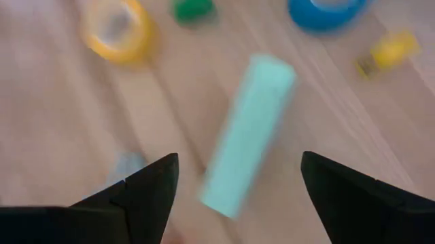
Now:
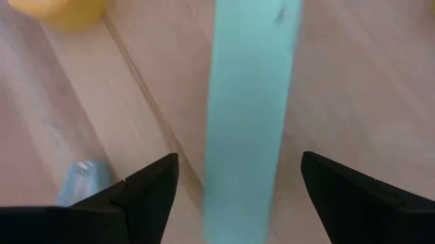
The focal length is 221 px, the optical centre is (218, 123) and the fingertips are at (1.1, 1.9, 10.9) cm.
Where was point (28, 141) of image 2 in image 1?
[89, 138]
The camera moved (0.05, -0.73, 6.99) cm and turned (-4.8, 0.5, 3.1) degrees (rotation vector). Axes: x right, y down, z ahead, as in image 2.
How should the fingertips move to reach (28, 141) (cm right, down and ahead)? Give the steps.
Same point in image 1: (89, 138)
Lens distortion: small
With the camera's turn undone = (89, 138) rotated by (4.8, -0.5, -3.1) degrees = (87, 127)
Shift in x = 87 - 28 = 59 px
Pixels from centre = 87 - 218 = -131 px
Depth = (focal length * move right - pixels from centre * move ahead) / shift = (221 * 0.05 - (-131) * 6.99) / 59 = (11.05 - (-915.69)) / 59 = 926.74 / 59 = 15.7 cm
Right of the camera ≈ -13.7 cm
Down from the camera ≈ 1.3 cm
From the fingertips = (right, down, depth) - fingertips = (-13.7, 1.3, 15.7) - (1.1, 1.9, 10.9) = (-14.8, -0.6, 4.8) cm
Between the fingers? no
